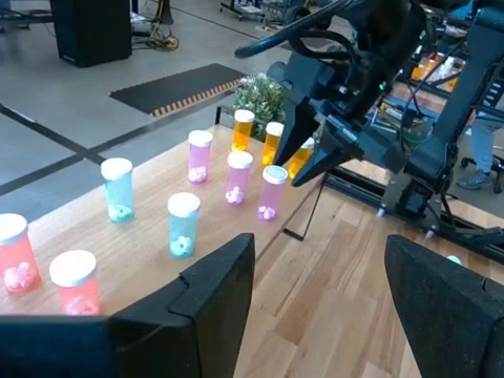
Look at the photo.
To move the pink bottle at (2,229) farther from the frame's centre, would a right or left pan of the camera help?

right

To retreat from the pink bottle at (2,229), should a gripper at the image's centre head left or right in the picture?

right

